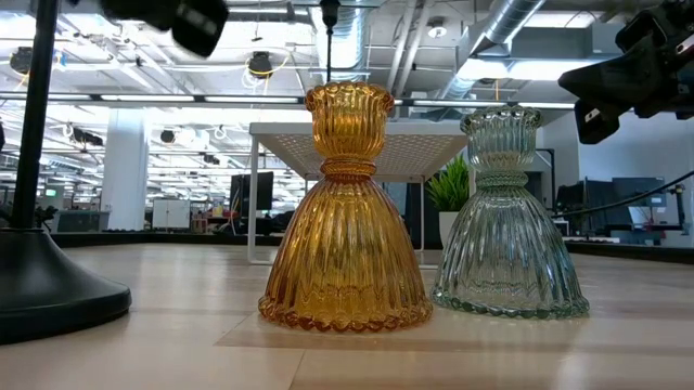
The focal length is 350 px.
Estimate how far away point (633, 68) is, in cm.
35.1
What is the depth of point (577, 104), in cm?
45.4
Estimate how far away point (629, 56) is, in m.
0.35
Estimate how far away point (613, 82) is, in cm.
34.7
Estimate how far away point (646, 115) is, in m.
0.37
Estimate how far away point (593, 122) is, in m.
0.44
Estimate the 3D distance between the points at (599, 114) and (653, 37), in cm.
8.8
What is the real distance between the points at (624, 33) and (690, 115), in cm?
11.3
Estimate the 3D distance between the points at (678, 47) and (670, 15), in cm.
5.9
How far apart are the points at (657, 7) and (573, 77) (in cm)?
11.5
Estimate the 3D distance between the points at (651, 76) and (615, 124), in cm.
9.1
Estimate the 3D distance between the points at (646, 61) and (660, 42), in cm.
5.3
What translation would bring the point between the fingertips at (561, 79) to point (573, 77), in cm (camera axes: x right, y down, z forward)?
0.8, 0.0, -0.7
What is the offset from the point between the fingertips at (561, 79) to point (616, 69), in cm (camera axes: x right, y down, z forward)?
4.7, -0.5, -1.3
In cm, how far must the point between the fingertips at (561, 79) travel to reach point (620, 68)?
5.4
